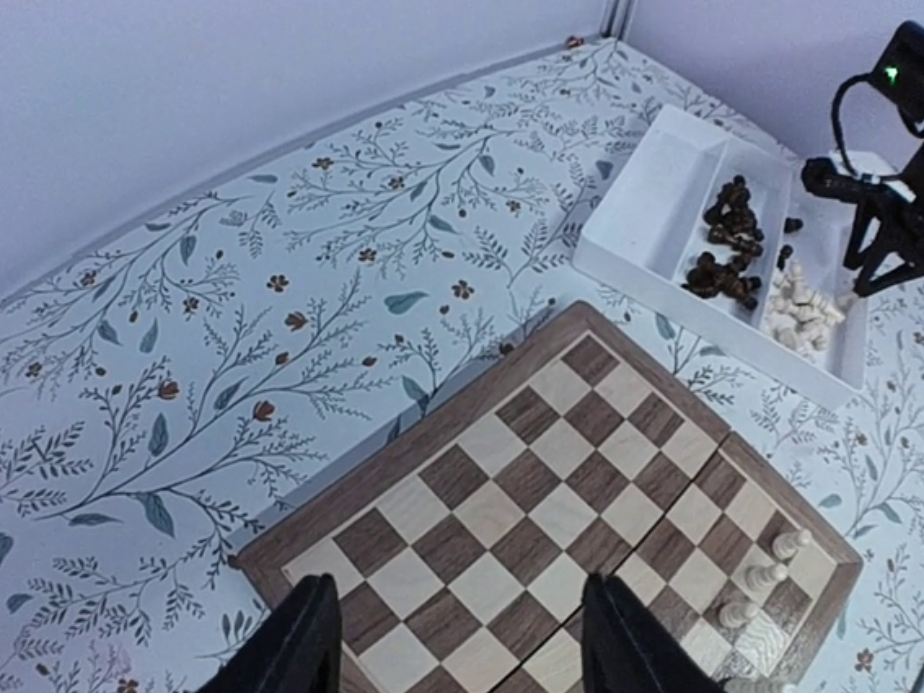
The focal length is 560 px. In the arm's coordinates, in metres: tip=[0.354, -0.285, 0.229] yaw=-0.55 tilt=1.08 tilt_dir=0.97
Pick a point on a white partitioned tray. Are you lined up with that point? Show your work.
White partitioned tray: at (644, 237)
Going straight down, the gripper lands at: (424, 647)
Gap right in the image ~ 0.182 m
Gap up in the image ~ 0.324 m
Image right, in the arm's axes = (cos(yaw), sin(yaw)) = (cos(-0.55), sin(-0.55)) = (0.853, -0.523)
Image up, in the arm's axes = (-sin(yaw), cos(yaw)) = (0.523, 0.853)
Move = gap right * image right + gap up * image up = 0.182 * (0.853, -0.523) + 0.324 * (0.523, 0.853) = (0.325, 0.181) m
Target = tip + move = (0.354, -0.285) + (0.325, 0.181) = (0.679, -0.104) m
Length of the move = sqrt(0.325**2 + 0.181**2) = 0.372 m
Lined up (within 0.02 m)? 0.372 >= 0.02, so no
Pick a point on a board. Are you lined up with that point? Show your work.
Board: at (574, 465)
Going straight down, the gripper lands at: (424, 647)
Gap right in the image ~ 0.086 m
Gap up in the image ~ 0.106 m
Image right, in the arm's axes = (cos(yaw), sin(yaw)) = (cos(-0.55), sin(-0.55)) = (0.853, -0.523)
Image up, in the arm's axes = (-sin(yaw), cos(yaw)) = (0.523, 0.853)
Move = gap right * image right + gap up * image up = 0.086 * (0.853, -0.523) + 0.106 * (0.523, 0.853) = (0.129, 0.045) m
Target = tip + move = (0.354, -0.285) + (0.129, 0.045) = (0.483, -0.240) m
Length of the move = sqrt(0.129**2 + 0.045**2) = 0.137 m
Lined up (within 0.02 m)? 0.137 >= 0.02, so no
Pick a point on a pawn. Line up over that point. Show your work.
Pawn: at (763, 579)
Going straight down, the gripper lands at: (424, 647)
Gap right in the image ~ 0.197 m
Gap up in the image ~ 0.023 m
Image right, in the arm's axes = (cos(yaw), sin(yaw)) = (cos(-0.55), sin(-0.55)) = (0.853, -0.523)
Image up, in the arm's axes = (-sin(yaw), cos(yaw)) = (0.523, 0.853)
Move = gap right * image right + gap up * image up = 0.197 * (0.853, -0.523) + 0.023 * (0.523, 0.853) = (0.180, -0.083) m
Target = tip + move = (0.354, -0.285) + (0.180, -0.083) = (0.534, -0.368) m
Length of the move = sqrt(0.180**2 + (-0.083)**2) = 0.198 m
Lined up to begin with (within 0.02 m)? 0.198 >= 0.02, so no
